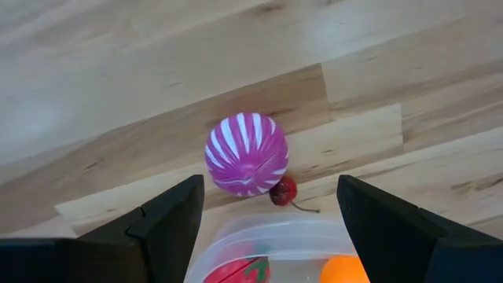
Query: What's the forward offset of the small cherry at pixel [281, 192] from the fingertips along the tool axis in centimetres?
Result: Around 6.9 cm to go.
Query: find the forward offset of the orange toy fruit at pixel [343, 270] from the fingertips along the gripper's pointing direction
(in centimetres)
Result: The orange toy fruit at pixel [343, 270] is 6.4 cm ahead.
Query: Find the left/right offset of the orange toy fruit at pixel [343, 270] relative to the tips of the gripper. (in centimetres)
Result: 6.4 cm right or so.
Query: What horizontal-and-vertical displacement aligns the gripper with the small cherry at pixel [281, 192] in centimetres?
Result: Correction is 1.1 cm right and 4.3 cm down.
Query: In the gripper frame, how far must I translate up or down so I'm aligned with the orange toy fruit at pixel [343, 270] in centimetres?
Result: Approximately 11.5 cm down.
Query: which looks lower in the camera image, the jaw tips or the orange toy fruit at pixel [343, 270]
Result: The orange toy fruit at pixel [343, 270] is lower in the camera image.
